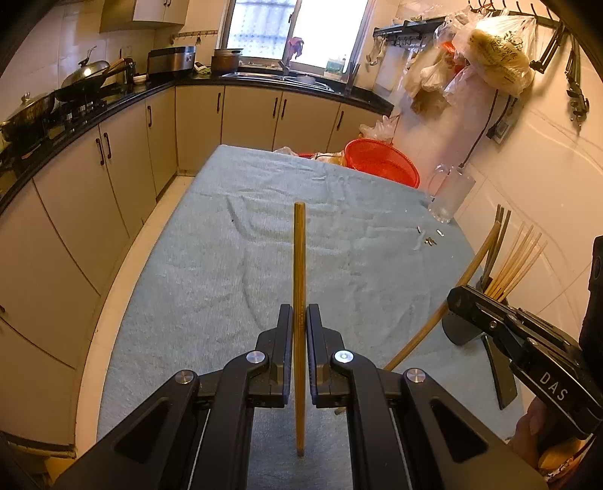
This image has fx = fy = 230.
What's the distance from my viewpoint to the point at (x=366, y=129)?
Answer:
Maybe 119.4 cm.
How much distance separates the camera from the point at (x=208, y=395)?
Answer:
6.2 cm from the camera.
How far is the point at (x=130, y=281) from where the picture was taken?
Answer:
Its depth is about 96.1 cm.
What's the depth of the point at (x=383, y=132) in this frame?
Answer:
The point at (x=383, y=132) sits about 113.2 cm away.
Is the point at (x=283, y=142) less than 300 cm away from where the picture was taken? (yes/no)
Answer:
Yes.
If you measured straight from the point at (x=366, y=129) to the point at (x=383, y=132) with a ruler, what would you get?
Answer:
Just about 11.4 cm.
